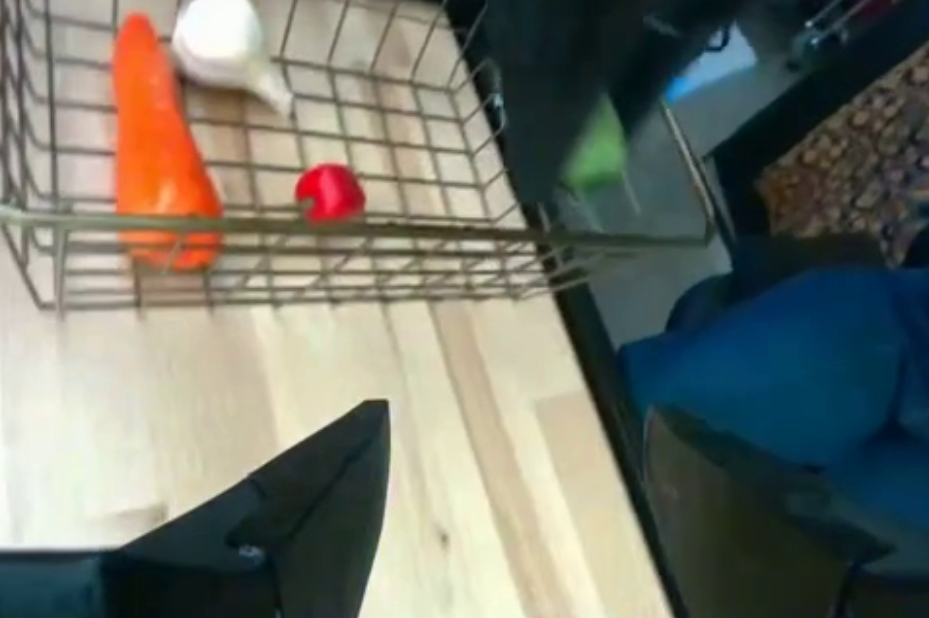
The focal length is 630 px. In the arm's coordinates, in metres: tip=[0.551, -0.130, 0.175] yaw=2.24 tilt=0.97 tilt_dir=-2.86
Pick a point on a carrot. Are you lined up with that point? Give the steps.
Carrot: pixel (156, 148)
Spot straight below the gripper: (269, 558)
Gap right in the image ≈ -0.079 m
Gap up in the image ≈ 0.153 m
Image right, in the arm's axes = (cos(yaw), sin(yaw)) = (cos(2.24), sin(2.24)) = (-0.620, 0.784)
Image up, in the arm's axes = (-sin(yaw), cos(yaw)) = (-0.784, -0.620)
Move = gap right × image right + gap up × image up = -0.079 × (-0.620, 0.784) + 0.153 × (-0.784, -0.620) = (-0.071, -0.157) m
New position = tip + move = (0.551, -0.130) + (-0.071, -0.157) = (0.480, -0.287) m
Distance to move = √((-0.071)² + (-0.157)²) = 0.172 m
Lined up (within 0.02 m)? 0.172 ≥ 0.02, so no
